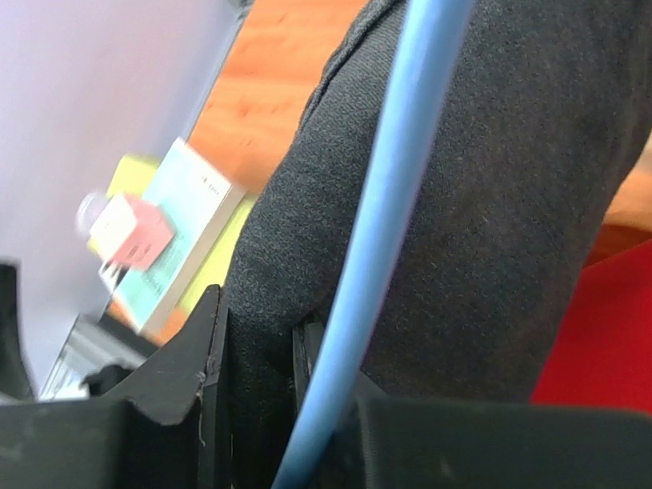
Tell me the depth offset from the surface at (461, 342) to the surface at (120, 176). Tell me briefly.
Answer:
It's 53.6 centimetres deeper.
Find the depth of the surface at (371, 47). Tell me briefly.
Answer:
Roughly 13.3 centimetres.
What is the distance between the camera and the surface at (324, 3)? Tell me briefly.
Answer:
The camera is 90.6 centimetres from the surface at (324, 3).
